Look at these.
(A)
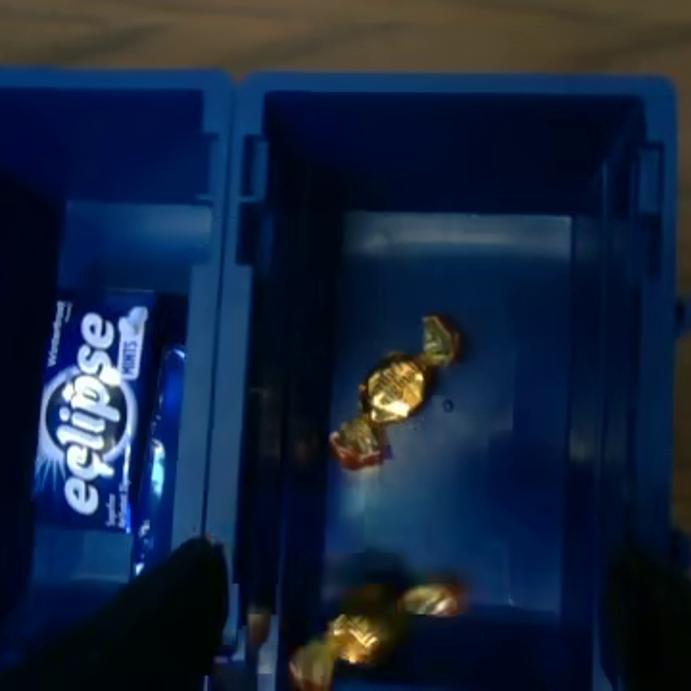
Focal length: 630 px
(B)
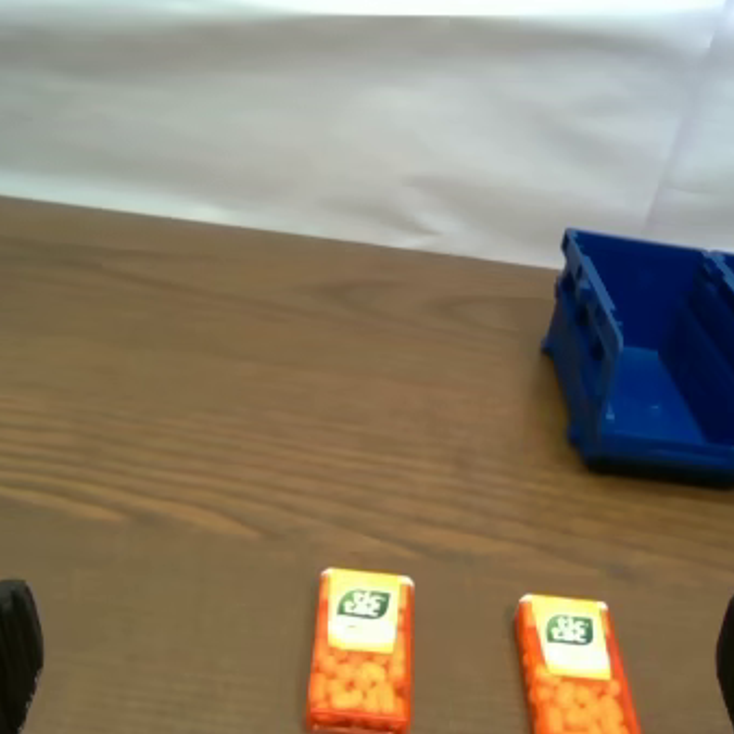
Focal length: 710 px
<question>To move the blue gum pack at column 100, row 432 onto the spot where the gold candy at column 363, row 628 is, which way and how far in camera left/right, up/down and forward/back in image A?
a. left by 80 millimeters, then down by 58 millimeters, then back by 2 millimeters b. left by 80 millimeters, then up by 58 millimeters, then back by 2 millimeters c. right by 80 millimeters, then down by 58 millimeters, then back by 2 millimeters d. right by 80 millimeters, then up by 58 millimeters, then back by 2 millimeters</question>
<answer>c</answer>
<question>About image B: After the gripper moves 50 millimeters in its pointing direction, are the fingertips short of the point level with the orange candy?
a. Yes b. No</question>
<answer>a</answer>
